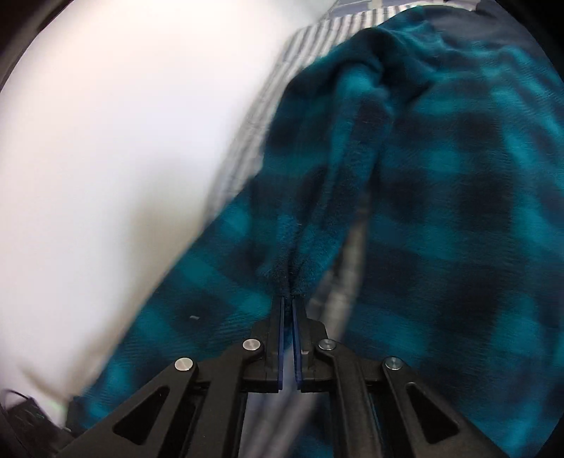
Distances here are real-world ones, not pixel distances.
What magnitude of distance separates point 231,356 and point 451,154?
166 millimetres

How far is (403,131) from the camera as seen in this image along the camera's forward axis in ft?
0.405

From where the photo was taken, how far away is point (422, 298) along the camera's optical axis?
10.2 cm

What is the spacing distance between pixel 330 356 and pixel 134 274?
0.727 ft

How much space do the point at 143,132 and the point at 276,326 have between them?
216 millimetres

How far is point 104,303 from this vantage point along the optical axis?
0.176 meters

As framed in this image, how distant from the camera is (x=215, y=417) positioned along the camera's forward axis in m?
0.041

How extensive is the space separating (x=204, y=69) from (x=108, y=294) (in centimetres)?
28.2

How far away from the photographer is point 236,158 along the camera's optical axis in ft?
0.763

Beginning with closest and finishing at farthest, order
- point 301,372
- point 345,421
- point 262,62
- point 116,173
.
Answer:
1. point 345,421
2. point 301,372
3. point 116,173
4. point 262,62

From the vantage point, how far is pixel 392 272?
0.386 ft

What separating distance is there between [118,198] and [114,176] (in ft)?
0.075

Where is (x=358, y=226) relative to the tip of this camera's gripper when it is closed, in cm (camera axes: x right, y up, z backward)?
(5.0, 4.7, -0.9)

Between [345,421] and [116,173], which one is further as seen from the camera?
[116,173]

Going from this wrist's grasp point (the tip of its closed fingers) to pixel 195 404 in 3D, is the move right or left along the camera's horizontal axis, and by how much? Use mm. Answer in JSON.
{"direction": "left", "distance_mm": 30}

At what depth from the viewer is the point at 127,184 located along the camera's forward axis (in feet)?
0.561

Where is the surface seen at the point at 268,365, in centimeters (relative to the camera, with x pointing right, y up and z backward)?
(-0.5, -4.5, -6.9)

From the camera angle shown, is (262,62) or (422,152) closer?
(422,152)

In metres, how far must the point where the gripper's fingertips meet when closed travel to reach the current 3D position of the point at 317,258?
0.033

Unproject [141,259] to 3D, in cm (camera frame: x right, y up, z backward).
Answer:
(-15.3, -1.9, -20.1)

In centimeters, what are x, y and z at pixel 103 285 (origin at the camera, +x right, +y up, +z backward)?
(-19.2, -4.7, -17.2)

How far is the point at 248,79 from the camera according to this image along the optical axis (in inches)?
9.06

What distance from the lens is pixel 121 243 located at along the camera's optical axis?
0.180 meters

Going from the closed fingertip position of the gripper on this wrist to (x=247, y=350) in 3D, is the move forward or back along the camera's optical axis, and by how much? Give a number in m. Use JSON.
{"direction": "back", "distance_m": 0.056}

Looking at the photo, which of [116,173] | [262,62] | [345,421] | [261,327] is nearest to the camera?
[345,421]

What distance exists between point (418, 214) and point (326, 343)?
9.4 centimetres
